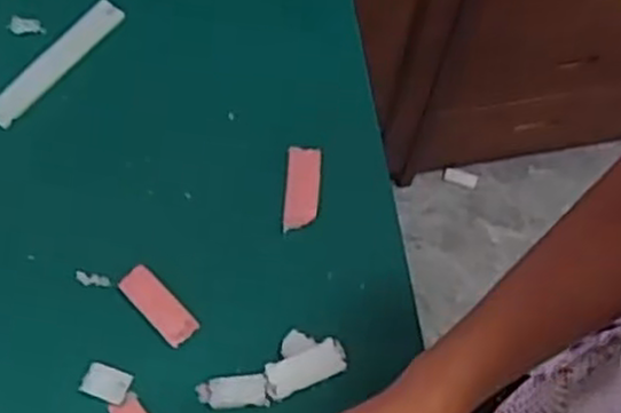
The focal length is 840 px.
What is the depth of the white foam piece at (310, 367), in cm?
72.2
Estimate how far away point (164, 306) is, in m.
0.751
